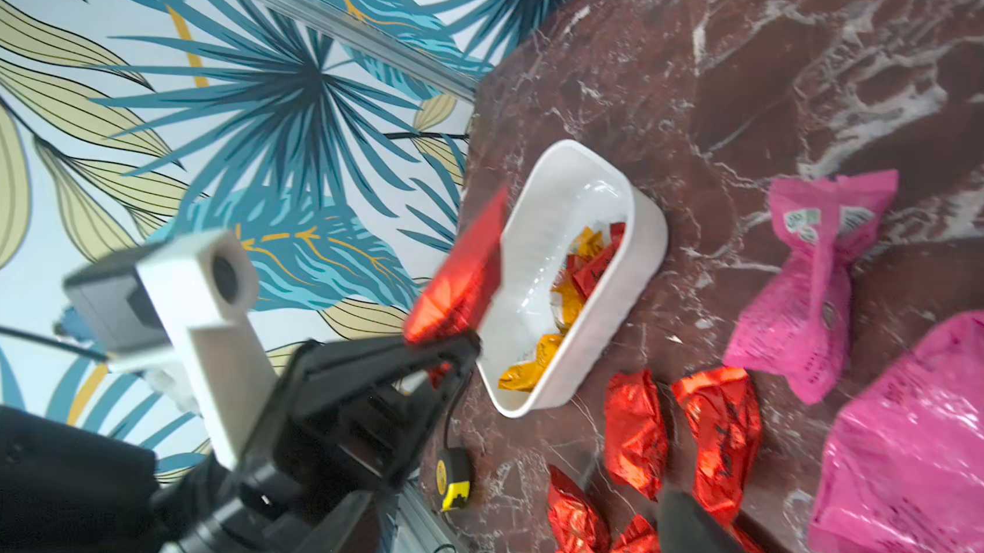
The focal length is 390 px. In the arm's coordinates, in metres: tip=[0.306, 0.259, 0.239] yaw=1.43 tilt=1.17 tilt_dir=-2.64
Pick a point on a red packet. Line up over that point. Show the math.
Red packet: at (635, 423)
Where the gripper would land: (825, 484)
Gap right in the picture ≈ -0.120 m
Gap up in the picture ≈ 0.033 m
Picture right, in the arm's axes = (cos(yaw), sin(yaw)) = (cos(1.43), sin(1.43)) = (0.140, 0.990)
Picture up, in the arm's axes = (-sin(yaw), cos(yaw)) = (-0.990, 0.140)
Move = gap right × picture right + gap up × picture up = -0.120 × (0.140, 0.990) + 0.033 × (-0.990, 0.140) = (-0.049, -0.114) m
Goal = tip + move = (0.306, 0.259) + (-0.049, -0.114) = (0.257, 0.145) m
Length of the move = √((-0.049)² + (-0.114)²) = 0.124 m
Lined up already (within 0.02 m)? 0.124 ≥ 0.02, so no
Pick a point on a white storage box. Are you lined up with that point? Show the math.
White storage box: at (577, 194)
Where the gripper would land: (825, 484)
Gap right in the picture ≈ -0.175 m
Gap up in the picture ≈ 0.260 m
Picture right, in the arm's axes = (cos(yaw), sin(yaw)) = (cos(1.43), sin(1.43)) = (0.140, 0.990)
Picture up, in the arm's axes = (-sin(yaw), cos(yaw)) = (-0.990, 0.140)
Move = gap right × picture right + gap up × picture up = -0.175 × (0.140, 0.990) + 0.260 × (-0.990, 0.140) = (-0.282, -0.137) m
Goal = tip + move = (0.306, 0.259) + (-0.282, -0.137) = (0.024, 0.122) m
Length of the move = √((-0.282)² + (-0.137)²) = 0.314 m
Lined up (within 0.02 m)? 0.314 ≥ 0.02, so no
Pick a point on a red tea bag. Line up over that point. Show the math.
Red tea bag: at (581, 532)
Where the gripper would land: (825, 484)
Gap right in the picture ≈ -0.191 m
Gap up in the picture ≈ -0.046 m
Picture right, in the arm's axes = (cos(yaw), sin(yaw)) = (cos(1.43), sin(1.43)) = (0.140, 0.990)
Picture up, in the arm's axes = (-sin(yaw), cos(yaw)) = (-0.990, 0.140)
Move = gap right × picture right + gap up × picture up = -0.191 × (0.140, 0.990) + (-0.046) × (-0.990, 0.140) = (0.019, -0.196) m
Goal = tip + move = (0.306, 0.259) + (0.019, -0.196) = (0.325, 0.063) m
Length of the move = √(0.019² + (-0.196)²) = 0.197 m
Lined up already (within 0.02 m)? 0.197 ≥ 0.02, so no
